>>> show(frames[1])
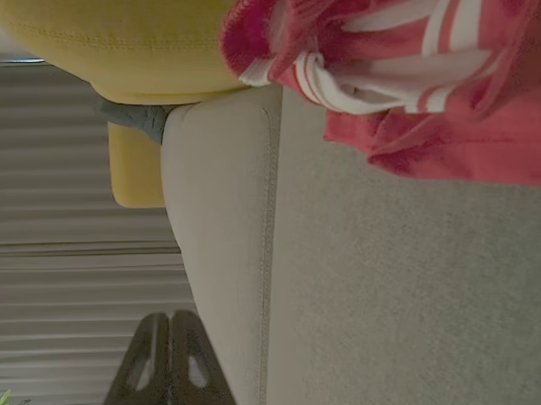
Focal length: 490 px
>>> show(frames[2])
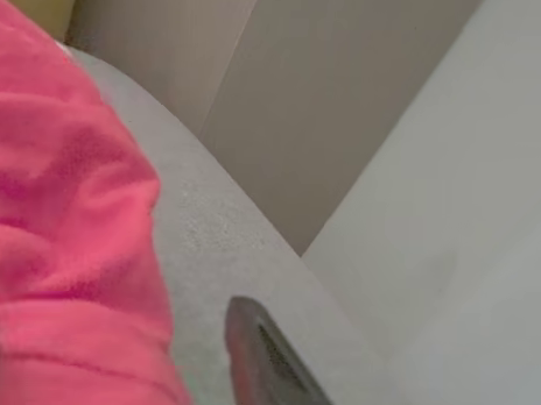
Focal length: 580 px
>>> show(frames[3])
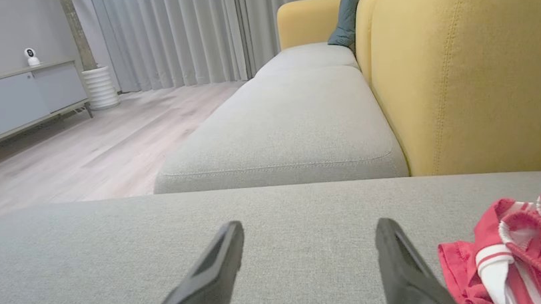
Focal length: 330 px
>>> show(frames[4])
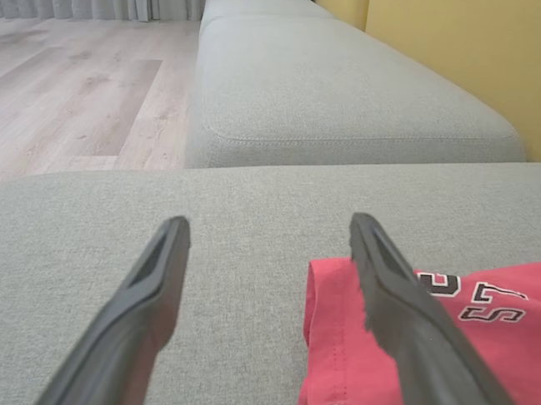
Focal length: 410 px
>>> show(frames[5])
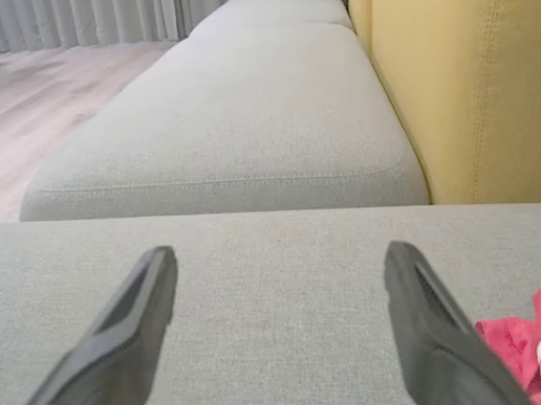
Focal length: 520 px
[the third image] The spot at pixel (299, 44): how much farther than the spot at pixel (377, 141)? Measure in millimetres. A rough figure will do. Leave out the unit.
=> 2144
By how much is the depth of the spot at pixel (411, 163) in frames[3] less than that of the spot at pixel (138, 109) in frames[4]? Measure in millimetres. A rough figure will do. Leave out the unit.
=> 920
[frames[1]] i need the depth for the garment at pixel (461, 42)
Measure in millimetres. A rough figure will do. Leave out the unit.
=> 153
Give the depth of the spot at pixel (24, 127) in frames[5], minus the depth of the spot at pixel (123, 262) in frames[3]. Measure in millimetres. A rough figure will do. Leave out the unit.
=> 1734
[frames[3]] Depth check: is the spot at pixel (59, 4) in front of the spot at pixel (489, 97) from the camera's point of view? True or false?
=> false
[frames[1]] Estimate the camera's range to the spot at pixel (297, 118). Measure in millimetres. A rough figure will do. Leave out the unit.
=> 379
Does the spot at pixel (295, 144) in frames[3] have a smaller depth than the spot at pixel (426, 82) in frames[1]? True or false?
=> false
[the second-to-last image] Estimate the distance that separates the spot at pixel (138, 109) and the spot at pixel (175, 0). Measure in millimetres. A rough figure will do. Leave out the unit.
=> 2265
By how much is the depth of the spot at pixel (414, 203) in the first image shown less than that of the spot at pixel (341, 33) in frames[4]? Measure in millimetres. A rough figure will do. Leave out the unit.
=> 987
